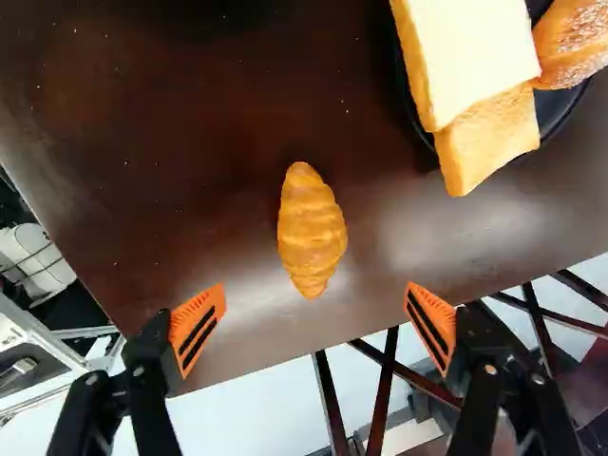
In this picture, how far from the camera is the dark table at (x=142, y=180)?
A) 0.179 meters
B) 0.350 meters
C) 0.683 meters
A
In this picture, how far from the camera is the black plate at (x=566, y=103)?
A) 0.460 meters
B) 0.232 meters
B
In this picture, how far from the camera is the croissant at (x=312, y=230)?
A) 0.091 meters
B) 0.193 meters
B
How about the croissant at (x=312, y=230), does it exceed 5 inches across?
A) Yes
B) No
B
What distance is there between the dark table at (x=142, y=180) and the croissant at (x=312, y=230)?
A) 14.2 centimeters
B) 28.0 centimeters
A
